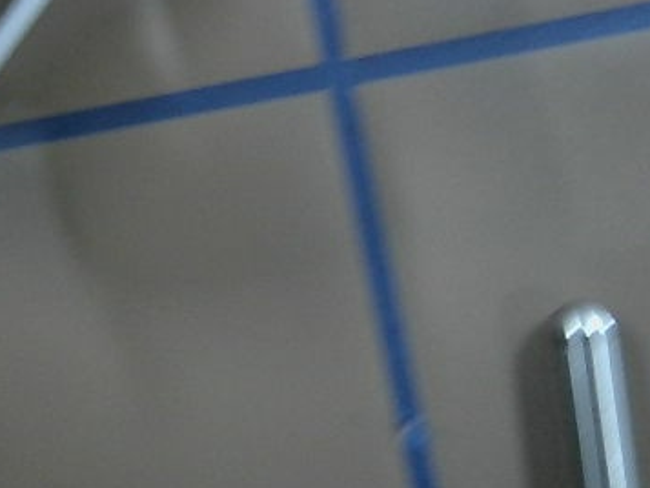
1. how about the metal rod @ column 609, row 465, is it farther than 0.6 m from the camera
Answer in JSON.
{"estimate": false}
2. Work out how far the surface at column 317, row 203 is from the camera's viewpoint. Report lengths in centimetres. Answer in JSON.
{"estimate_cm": 30.8}
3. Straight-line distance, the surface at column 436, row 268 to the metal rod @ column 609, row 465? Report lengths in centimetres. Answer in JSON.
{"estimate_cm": 9.2}
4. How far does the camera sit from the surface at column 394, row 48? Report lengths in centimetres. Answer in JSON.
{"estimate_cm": 30.2}
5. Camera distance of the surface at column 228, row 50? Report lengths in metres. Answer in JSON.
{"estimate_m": 0.305}
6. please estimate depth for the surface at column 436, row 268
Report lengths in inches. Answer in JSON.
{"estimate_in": 12.1}
